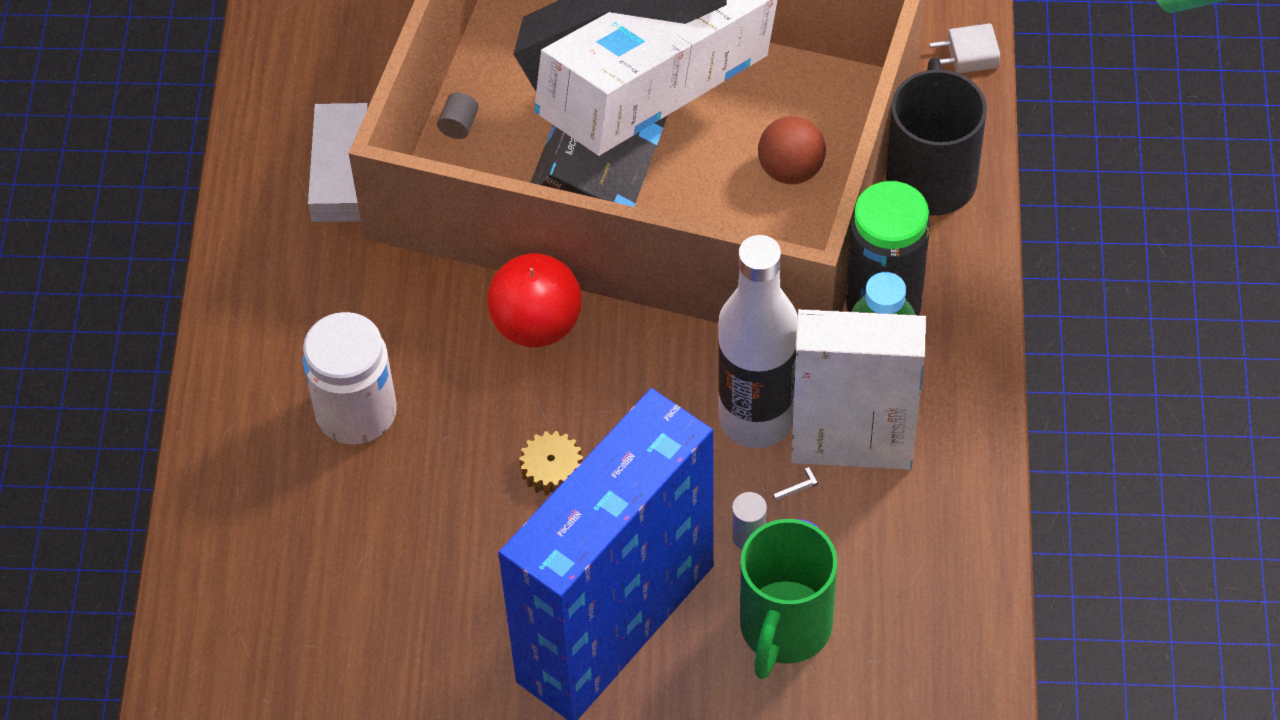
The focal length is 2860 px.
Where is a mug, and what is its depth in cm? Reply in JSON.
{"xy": [937, 119], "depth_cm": 239.0}
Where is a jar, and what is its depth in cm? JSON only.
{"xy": [349, 378], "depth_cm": 219.2}
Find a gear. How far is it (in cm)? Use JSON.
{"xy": [549, 461], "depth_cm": 224.4}
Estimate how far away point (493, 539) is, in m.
2.23
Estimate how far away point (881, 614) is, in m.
2.19
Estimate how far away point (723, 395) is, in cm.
222.8
